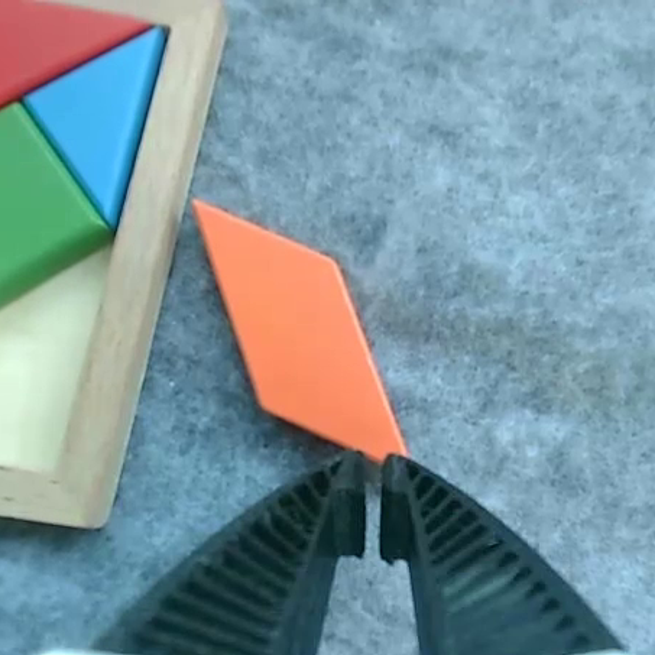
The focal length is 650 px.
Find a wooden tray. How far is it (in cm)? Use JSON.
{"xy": [33, 386], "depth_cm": 13.7}
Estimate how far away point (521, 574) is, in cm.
9.3
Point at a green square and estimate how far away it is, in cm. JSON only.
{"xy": [10, 217], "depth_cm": 13.7}
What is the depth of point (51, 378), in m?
0.138
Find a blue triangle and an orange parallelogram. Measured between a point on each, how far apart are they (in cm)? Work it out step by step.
Blue triangle: at (88, 112), depth ≈ 14.3 cm
Orange parallelogram: at (313, 375), depth ≈ 13.4 cm
Gap across the image ≈ 7.6 cm
Depth gap = 14.3 − 13.4 = 0.9 cm
Distance = √(gap across the image² + depth gap²) = √(7.6² + 0.9²) = 7.7 cm
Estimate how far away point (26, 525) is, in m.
0.133
